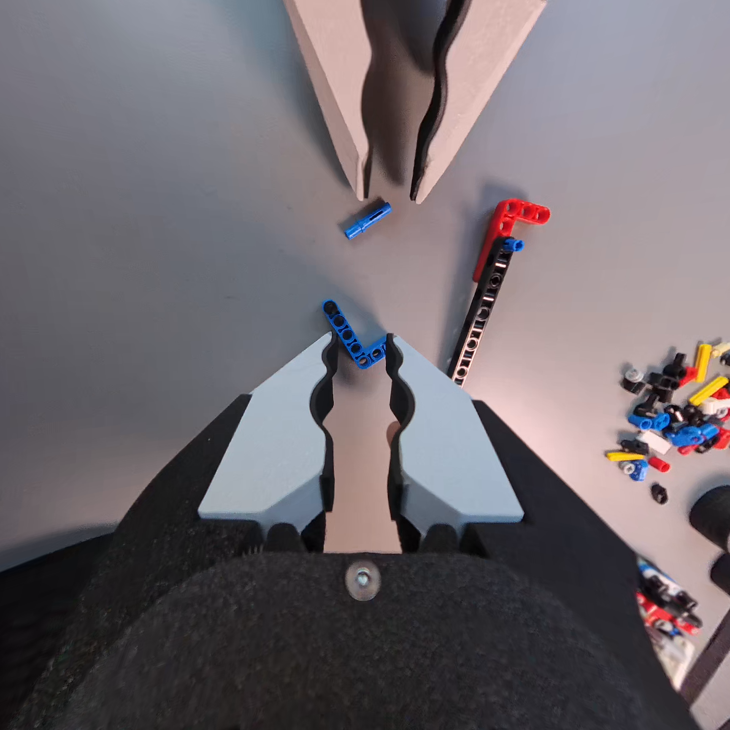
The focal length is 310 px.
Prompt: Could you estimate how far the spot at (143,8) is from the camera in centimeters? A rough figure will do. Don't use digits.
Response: Twelve centimetres

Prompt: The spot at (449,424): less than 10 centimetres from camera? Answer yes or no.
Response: Yes

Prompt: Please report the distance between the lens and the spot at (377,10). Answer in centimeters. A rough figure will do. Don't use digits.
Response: Twelve centimetres

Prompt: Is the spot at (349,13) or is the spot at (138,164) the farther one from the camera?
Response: The spot at (138,164)

